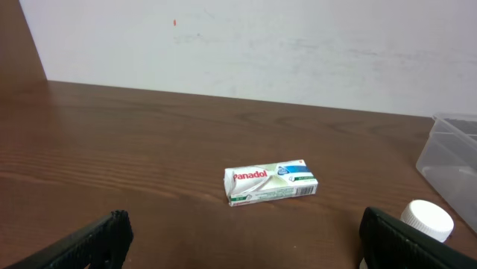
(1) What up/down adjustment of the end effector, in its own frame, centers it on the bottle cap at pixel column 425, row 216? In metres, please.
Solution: For the arm to point straight at the bottle cap at pixel column 425, row 216, its up/down shift in gripper coordinates is 0.062 metres down.
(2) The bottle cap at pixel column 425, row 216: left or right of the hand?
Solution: Right, I think.
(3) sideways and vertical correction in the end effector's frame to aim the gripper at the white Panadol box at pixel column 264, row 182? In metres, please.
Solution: The in-plane displacement from the gripper axis to the white Panadol box at pixel column 264, row 182 amounts to 0.032 metres to the right and 0.125 metres down.
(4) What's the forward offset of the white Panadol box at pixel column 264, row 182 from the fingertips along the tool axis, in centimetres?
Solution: The white Panadol box at pixel column 264, row 182 is 18.9 centimetres ahead.
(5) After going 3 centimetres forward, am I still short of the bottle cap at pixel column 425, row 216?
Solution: Yes.
